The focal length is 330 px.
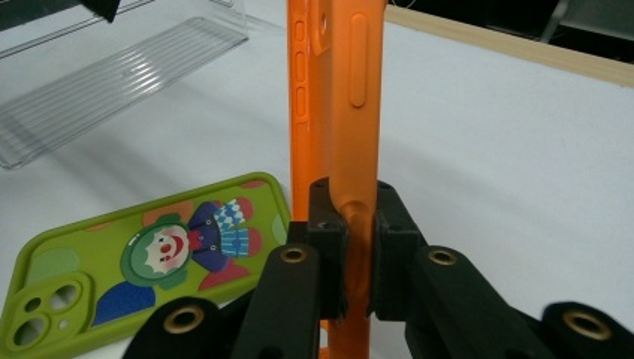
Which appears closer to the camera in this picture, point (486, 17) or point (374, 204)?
point (374, 204)

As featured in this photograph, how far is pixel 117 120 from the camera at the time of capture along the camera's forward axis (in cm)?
27.6

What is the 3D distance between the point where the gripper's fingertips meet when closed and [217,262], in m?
0.099

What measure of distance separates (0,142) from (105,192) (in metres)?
0.117

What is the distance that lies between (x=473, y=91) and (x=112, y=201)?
0.998 feet

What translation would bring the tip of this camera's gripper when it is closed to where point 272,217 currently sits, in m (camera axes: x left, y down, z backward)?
(0.036, 0.017, -0.083)

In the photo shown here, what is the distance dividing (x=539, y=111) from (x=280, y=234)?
0.242m

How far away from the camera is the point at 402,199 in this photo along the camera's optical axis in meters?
0.217

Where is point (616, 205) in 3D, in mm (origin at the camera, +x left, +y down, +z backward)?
(-193, 17, -208)

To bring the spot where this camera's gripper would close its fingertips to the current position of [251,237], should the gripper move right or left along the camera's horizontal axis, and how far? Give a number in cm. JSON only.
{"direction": "left", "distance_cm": 4.7}

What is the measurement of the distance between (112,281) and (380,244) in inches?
6.42

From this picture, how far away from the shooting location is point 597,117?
26.4cm

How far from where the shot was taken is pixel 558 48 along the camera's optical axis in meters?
0.378

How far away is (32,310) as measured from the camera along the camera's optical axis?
16.4cm

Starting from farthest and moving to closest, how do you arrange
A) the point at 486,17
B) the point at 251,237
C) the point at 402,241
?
the point at 486,17 > the point at 251,237 > the point at 402,241

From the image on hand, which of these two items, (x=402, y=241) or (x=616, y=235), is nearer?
(x=402, y=241)

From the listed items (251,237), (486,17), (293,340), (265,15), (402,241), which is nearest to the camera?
(293,340)

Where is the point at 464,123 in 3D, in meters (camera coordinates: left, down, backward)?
(-0.120, -0.046, -0.265)

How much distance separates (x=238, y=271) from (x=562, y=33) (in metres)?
1.851

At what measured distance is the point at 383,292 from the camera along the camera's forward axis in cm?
7.5

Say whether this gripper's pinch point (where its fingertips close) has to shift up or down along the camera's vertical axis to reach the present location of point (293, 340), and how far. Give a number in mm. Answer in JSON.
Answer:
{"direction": "down", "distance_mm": 17}

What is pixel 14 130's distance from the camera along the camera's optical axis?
26.7 centimetres

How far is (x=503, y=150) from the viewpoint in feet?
0.799

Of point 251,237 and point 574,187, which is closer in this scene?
point 251,237

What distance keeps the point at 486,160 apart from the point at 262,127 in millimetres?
174

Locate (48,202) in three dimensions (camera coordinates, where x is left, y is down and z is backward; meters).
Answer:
(0.183, 0.016, -0.220)

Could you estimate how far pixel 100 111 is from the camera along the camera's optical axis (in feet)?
0.932
